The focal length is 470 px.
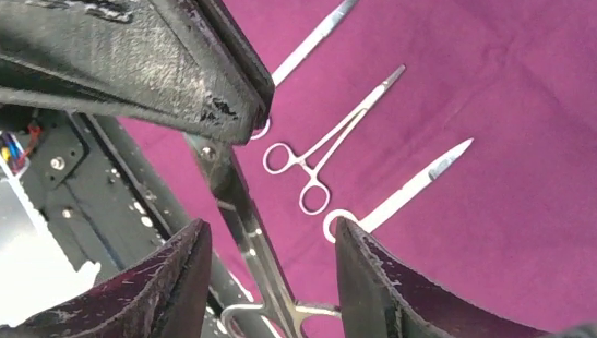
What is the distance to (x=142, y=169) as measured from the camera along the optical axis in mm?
466

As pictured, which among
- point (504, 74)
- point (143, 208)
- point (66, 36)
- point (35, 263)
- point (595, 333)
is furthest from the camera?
point (35, 263)

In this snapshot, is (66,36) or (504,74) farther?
(504,74)

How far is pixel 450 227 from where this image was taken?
0.36m

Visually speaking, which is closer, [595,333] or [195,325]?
[595,333]

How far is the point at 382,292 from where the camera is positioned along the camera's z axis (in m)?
0.09

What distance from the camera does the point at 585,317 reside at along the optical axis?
0.33 m

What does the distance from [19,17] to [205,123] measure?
0.04 meters

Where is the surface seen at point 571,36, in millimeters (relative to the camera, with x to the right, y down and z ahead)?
(185, -90, 323)

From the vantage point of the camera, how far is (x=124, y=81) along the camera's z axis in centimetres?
10.1

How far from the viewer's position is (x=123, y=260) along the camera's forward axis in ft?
1.56

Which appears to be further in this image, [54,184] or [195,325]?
[54,184]

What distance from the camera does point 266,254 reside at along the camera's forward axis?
14.0 cm

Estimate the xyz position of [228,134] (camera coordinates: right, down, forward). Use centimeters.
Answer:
(-1.6, -0.8, 10.5)

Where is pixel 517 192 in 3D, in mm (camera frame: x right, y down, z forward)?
(156, 17, 340)

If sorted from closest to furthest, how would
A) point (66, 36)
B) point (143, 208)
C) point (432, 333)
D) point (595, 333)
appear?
point (595, 333), point (432, 333), point (66, 36), point (143, 208)

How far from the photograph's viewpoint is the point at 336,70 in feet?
1.26

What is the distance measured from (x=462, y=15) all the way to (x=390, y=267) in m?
0.30

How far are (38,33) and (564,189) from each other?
0.34 meters

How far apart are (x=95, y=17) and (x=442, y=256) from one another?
1.056ft

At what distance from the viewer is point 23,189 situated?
0.52 metres

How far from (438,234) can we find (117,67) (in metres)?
0.31

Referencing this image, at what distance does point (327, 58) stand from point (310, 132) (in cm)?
6.2
